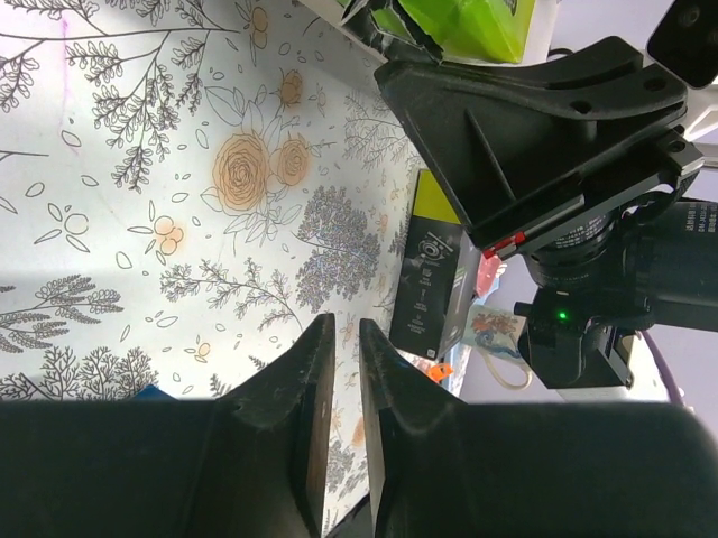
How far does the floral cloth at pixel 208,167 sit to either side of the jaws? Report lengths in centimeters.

My estimate is 6.4 cm left.

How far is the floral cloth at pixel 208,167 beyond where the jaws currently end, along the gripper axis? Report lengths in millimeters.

That'd be 83 mm.

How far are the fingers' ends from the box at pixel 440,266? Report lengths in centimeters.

Approximately 28.5 cm.

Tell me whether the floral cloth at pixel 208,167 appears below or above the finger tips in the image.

In the image, the floral cloth at pixel 208,167 is above the finger tips.

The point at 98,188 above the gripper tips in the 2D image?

Yes.

